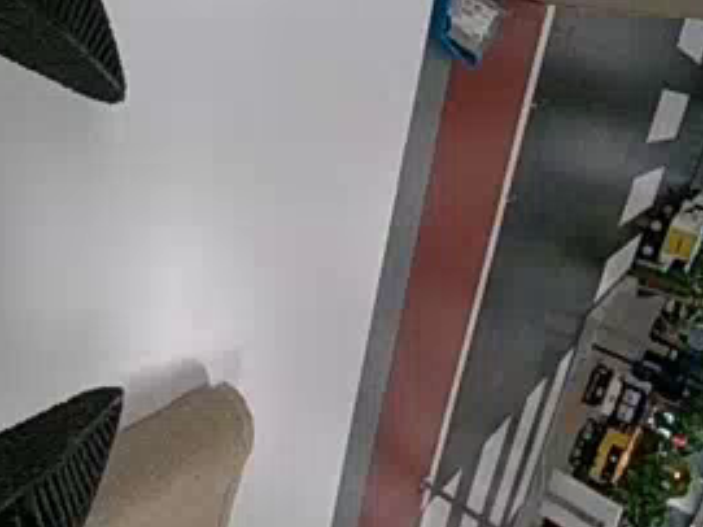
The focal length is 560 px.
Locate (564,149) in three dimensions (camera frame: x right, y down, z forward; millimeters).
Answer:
(1341, -722, 3521)

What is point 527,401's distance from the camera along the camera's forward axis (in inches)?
201.45

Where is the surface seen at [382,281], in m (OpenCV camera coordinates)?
(0.123, 0.071, 2.239)

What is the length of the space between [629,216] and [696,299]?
275.2 cm

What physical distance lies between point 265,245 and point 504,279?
10.575 feet

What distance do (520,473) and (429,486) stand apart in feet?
8.933

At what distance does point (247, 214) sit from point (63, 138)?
0.127 metres

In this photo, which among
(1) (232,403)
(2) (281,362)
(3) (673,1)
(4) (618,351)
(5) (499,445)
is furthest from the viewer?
(4) (618,351)

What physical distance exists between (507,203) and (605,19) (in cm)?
139.9

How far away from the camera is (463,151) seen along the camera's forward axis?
2438mm

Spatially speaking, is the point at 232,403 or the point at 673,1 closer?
the point at 232,403

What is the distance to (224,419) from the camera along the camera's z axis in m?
0.374

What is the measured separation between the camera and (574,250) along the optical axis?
464.5 centimetres

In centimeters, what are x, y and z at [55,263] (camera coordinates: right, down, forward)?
(-14.2, 0.0, 26.8)

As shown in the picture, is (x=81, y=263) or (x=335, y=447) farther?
(x=335, y=447)

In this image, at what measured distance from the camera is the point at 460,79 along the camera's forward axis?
219.1 centimetres

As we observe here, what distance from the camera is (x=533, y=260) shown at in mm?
3783

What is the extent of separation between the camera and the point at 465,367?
11.360 ft

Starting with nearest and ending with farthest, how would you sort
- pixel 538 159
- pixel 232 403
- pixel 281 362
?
pixel 232 403, pixel 281 362, pixel 538 159

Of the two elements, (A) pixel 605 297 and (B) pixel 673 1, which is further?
(A) pixel 605 297

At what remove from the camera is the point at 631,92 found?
446.8 cm

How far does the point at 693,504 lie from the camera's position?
9001 mm

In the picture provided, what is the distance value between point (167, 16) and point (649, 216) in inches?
337.80
